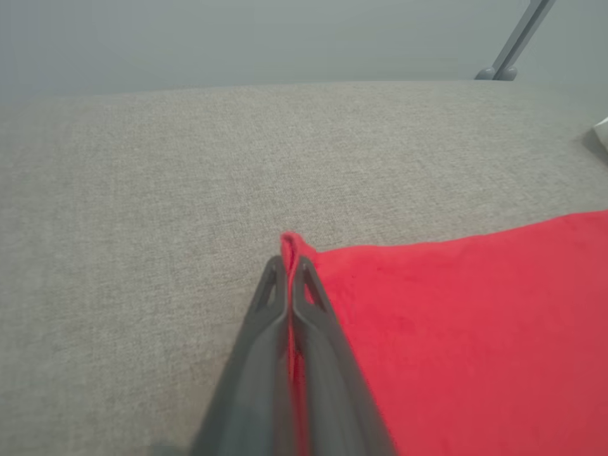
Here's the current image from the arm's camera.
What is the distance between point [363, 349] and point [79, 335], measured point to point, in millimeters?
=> 106
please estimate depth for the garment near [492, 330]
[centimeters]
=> 12.9
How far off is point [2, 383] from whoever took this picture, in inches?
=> 3.9
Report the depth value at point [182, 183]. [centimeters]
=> 16.5
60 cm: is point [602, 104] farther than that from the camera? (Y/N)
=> N
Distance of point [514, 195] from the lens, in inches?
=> 7.9
